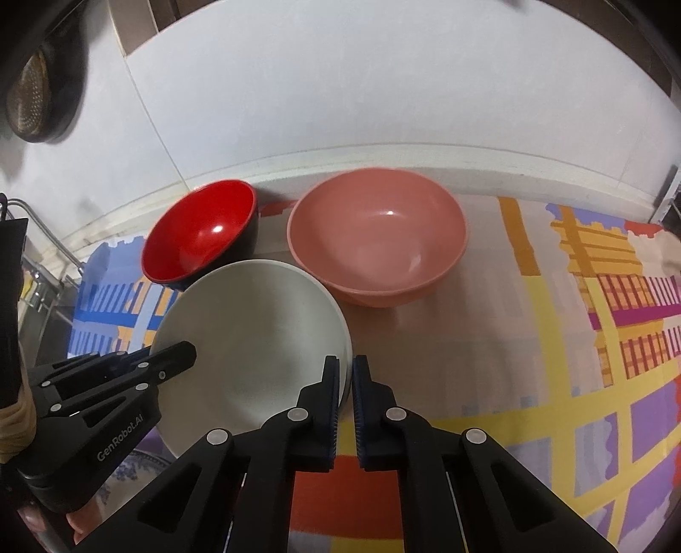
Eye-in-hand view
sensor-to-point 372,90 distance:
6.9 inches.
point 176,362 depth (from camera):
5.2 inches.
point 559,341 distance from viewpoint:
6.3 inches.
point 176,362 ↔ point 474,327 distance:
8.1 inches.
